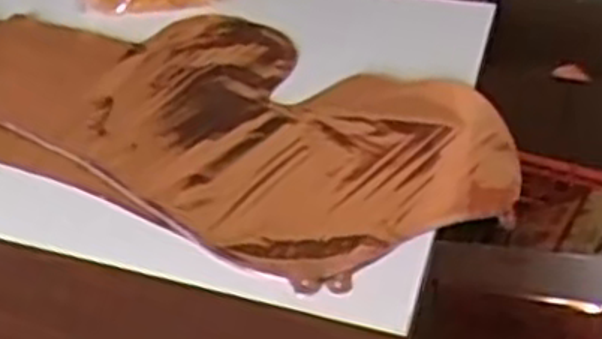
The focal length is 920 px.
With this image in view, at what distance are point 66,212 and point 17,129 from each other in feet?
0.30

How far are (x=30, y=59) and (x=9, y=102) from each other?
2.02 inches

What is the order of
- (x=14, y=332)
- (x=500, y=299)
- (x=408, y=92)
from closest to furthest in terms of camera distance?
(x=14, y=332) < (x=408, y=92) < (x=500, y=299)

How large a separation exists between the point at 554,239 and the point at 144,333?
59.4cm

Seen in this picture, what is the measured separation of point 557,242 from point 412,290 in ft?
1.63

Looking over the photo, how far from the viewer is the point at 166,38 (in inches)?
27.17

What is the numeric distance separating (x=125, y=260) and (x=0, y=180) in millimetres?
108

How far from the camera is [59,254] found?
512 mm

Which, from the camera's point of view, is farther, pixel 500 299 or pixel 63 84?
pixel 500 299

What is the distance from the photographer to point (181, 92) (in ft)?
2.11

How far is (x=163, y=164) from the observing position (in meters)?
0.65

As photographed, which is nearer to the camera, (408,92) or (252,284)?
(252,284)

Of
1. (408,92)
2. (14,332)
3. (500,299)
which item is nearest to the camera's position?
(14,332)

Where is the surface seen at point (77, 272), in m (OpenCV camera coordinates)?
(-0.123, 0.056, 0.502)

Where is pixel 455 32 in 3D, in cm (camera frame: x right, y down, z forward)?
(12.7, -11.4, 77.2)

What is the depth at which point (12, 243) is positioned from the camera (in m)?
0.52

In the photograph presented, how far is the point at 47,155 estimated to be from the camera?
577 millimetres

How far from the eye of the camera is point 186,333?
1.539 feet

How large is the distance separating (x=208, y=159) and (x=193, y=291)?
158 mm

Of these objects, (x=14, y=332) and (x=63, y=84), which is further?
(x=63, y=84)

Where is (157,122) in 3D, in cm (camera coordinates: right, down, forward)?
(-10.2, -3.3, 64.7)

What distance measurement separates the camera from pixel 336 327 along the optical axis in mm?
478

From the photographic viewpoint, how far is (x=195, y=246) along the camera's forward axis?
0.51m
